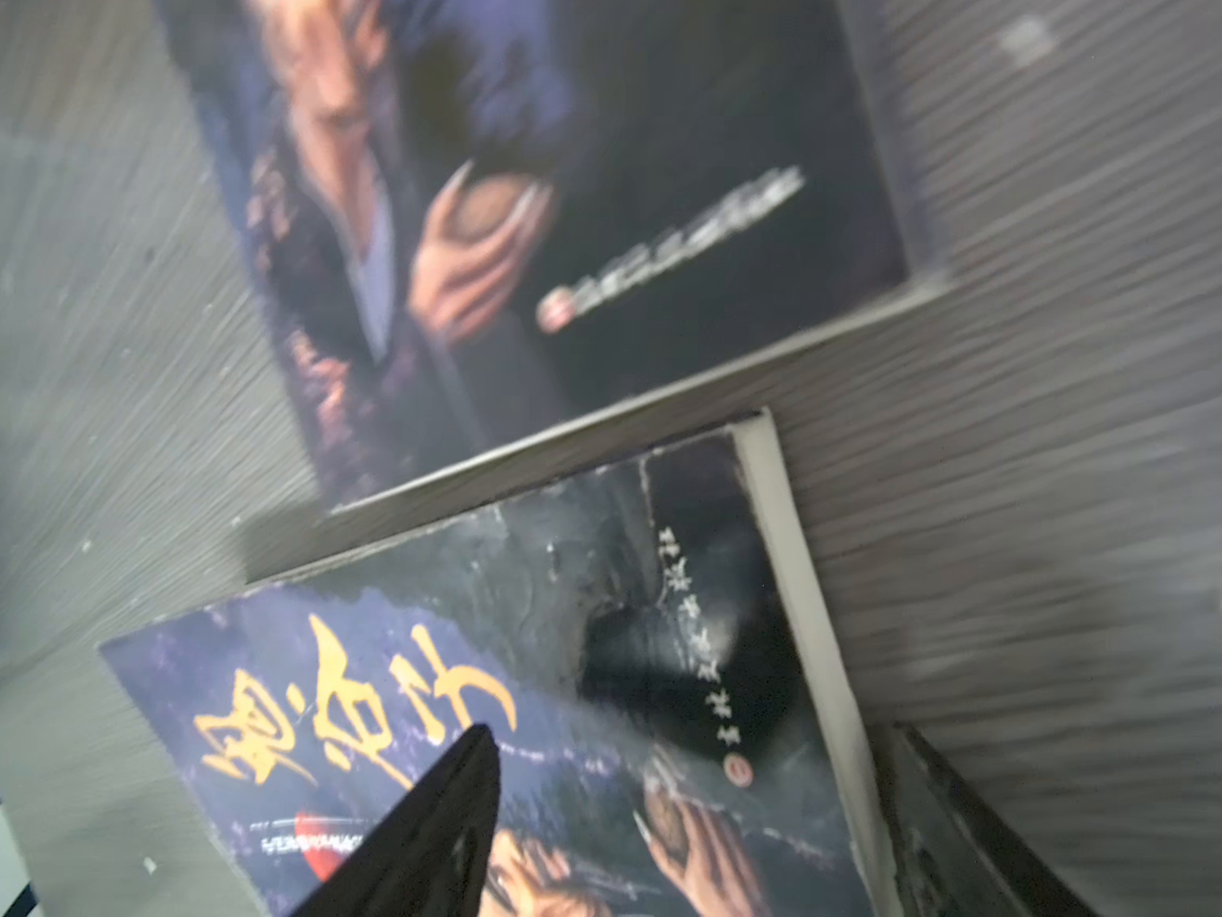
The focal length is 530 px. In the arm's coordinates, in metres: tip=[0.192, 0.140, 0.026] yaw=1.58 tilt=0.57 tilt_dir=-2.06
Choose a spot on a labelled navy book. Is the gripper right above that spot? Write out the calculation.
Labelled navy book: at (605, 617)
Where the gripper would land: (683, 750)
Error right in the image ≈ -0.015 m
Error up in the image ≈ 0.021 m
Image right, in the arm's axes = (cos(yaw), sin(yaw)) = (cos(1.58), sin(1.58)) = (-0.009, 1.000)
Image up, in the arm's axes = (-sin(yaw), cos(yaw)) = (-1.000, -0.009)
Move = error right * image right + error up * image up = -0.015 * (-0.009, 1.000) + 0.021 * (-1.000, -0.009) = (-0.021, -0.015) m
New position = tip + move = (0.192, 0.140) + (-0.021, -0.015) = (0.171, 0.125) m
Distance to move = sqrt((-0.021)^2 + (-0.015)^2) = 0.026 m
Lined up (within 0.02 m)? 0.026 >= 0.02, so no
